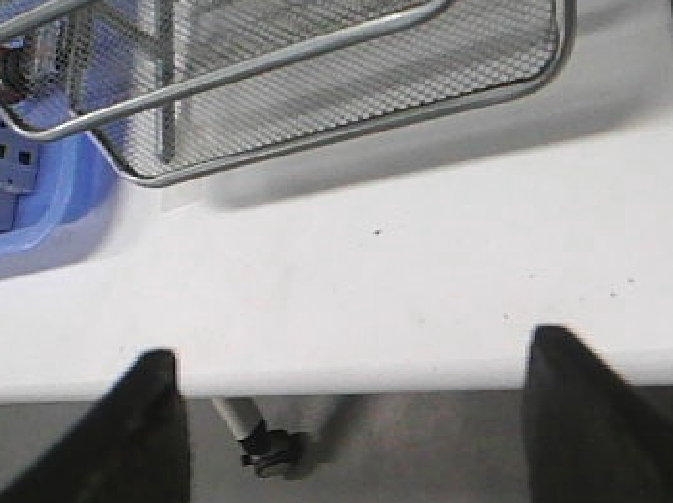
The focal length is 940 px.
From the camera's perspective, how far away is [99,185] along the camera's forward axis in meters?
0.545

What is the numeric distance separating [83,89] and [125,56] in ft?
0.075

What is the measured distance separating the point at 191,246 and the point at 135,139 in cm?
6.2

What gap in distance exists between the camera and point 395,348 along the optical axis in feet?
1.273

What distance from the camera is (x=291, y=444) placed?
4.934 ft

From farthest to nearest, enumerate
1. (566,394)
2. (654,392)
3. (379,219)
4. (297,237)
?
(297,237)
(379,219)
(654,392)
(566,394)

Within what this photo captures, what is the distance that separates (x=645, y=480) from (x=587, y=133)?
283mm

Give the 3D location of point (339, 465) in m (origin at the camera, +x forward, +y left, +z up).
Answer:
(1.449, -0.004, -0.315)

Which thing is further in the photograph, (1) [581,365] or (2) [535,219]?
(2) [535,219]

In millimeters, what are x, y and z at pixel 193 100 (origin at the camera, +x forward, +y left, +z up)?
(474, 73, 76)

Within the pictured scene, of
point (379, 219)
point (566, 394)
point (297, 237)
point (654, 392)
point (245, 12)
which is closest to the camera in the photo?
point (566, 394)

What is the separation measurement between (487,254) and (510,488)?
0.949 meters

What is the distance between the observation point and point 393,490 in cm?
137.8

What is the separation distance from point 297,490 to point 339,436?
11.1cm

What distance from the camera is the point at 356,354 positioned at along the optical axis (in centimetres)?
40.1

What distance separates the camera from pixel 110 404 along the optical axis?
0.098m

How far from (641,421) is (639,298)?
0.804 ft

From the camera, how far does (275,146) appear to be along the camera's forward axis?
39.2cm

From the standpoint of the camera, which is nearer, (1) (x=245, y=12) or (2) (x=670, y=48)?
(2) (x=670, y=48)

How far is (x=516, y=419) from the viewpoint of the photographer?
1.260 metres

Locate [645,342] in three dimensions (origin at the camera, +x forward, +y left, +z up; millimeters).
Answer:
(320, -103, -30)

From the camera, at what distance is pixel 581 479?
9.2cm
